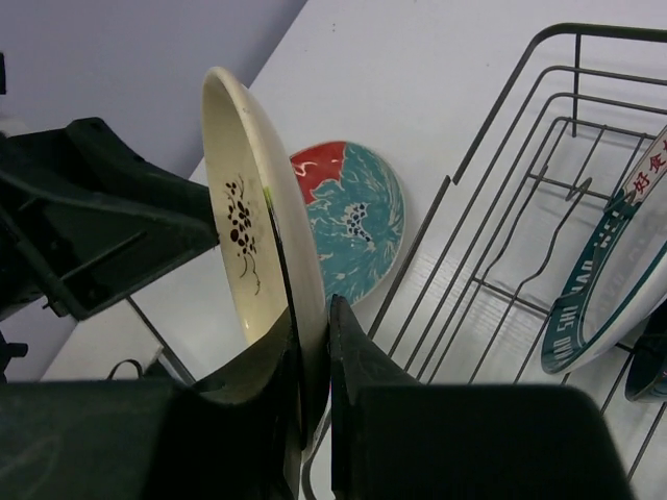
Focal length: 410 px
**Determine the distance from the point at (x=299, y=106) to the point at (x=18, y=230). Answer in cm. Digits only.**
42.2

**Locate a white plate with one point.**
(x=604, y=281)

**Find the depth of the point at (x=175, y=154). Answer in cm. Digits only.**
63.6

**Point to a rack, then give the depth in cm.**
(x=500, y=240), 38.6 centimeters

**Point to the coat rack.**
Can't see any coat rack

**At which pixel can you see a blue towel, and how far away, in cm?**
Not in this picture

